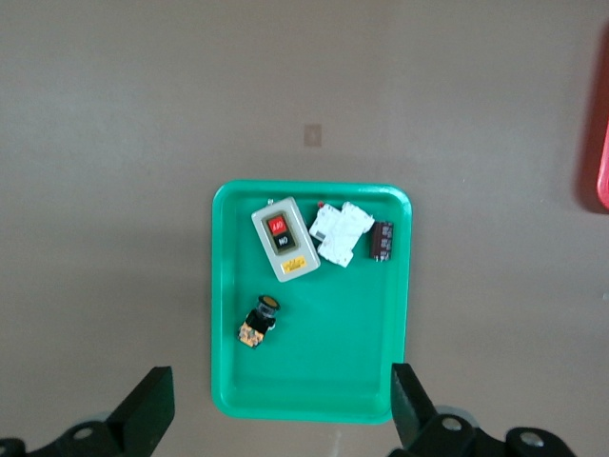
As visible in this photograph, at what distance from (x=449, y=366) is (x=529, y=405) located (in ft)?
0.43

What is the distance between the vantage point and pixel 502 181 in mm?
499

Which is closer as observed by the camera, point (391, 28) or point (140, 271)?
point (391, 28)

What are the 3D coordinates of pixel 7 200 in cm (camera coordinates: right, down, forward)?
(-43.1, -4.6, 52.4)

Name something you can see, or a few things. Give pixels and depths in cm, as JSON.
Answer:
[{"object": "green tray", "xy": [315, 381], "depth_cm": 53.4}, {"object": "switch box", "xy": [285, 240], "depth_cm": 46.2}, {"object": "button", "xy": [258, 322], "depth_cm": 50.0}]

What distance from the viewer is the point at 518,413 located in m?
0.53

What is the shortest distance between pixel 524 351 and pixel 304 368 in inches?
12.41

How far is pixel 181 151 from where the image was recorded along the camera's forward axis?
50.9cm

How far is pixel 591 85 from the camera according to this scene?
48.3 cm

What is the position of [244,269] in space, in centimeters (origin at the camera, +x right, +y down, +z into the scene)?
(-8.9, 5.2, 52.0)

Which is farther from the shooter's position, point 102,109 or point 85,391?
point 85,391

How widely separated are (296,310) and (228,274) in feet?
0.35

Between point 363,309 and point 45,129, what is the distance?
513mm

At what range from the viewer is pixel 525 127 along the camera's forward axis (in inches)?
19.34

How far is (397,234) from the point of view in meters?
0.49

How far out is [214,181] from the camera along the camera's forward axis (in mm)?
512

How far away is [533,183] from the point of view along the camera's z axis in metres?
0.50

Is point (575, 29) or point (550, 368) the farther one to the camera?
point (550, 368)
